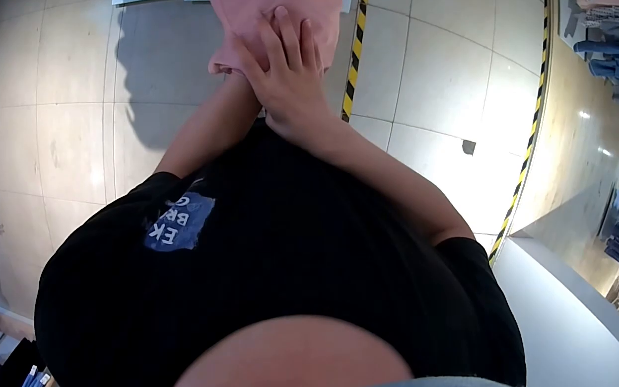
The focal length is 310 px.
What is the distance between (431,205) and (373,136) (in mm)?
1105

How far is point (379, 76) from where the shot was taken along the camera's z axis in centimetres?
135.5

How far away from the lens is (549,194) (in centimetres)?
155.8

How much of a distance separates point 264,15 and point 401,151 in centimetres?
131.5

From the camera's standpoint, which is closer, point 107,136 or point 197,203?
point 197,203

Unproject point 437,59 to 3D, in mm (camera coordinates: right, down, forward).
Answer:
(659, -679, 1347)

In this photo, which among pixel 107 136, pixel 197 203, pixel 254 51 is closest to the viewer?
pixel 197 203

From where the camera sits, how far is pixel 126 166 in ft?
4.299

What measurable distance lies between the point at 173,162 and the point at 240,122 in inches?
3.98

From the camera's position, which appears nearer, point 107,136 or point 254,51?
point 254,51

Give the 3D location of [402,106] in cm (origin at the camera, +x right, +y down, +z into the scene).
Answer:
(46.7, -43.5, 143.5)

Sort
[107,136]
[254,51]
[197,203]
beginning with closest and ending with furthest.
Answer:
[197,203] < [254,51] < [107,136]

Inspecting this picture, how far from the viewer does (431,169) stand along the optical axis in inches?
62.00

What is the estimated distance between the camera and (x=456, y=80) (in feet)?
4.597

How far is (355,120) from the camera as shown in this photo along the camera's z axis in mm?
1424

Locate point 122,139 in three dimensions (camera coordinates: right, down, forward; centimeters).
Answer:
(-89.3, -27.2, 125.4)

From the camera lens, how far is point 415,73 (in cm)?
137.5

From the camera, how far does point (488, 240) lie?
1681mm

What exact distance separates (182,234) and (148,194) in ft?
0.247

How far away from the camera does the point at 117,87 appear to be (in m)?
1.145

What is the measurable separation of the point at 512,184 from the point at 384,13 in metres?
1.271

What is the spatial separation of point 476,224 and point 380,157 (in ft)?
5.209
